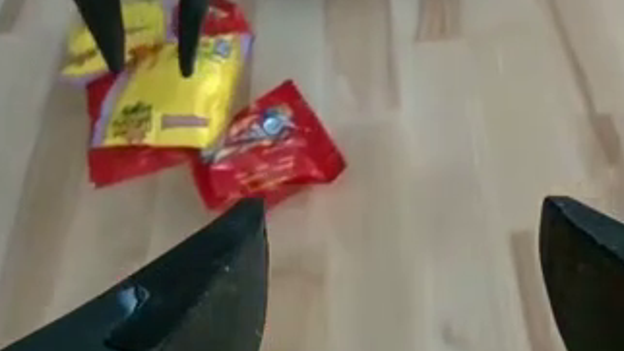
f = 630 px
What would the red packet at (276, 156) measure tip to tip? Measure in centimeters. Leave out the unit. 7.4
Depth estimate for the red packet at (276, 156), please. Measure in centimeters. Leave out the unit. 32.3
